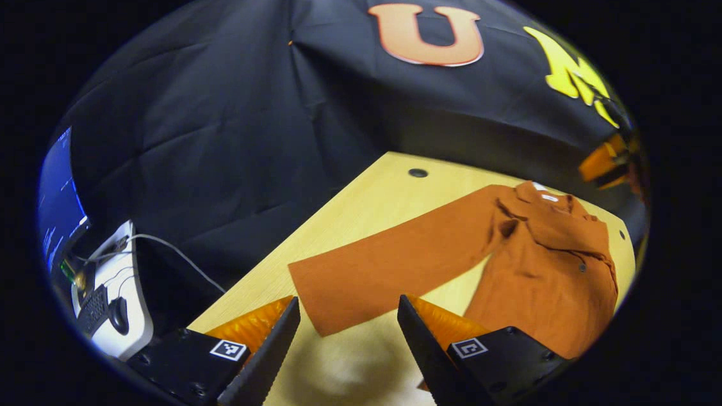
### How far apart, point to point, are the point at [371, 255] and the point at [200, 308], in mm?
895 mm

### How far is the point at [200, 308] beyond the point at [222, 127] as seen from the camera, in mm?
162 mm

### Estimate depth: the point at [373, 250]. (in mm)
287 mm

### Distance from camera to the point at [303, 341]: does it exceed 100 mm?
Yes

### Measure how far the point at [362, 266] and the point at [222, 127] are from each other. (in mm)
516 mm

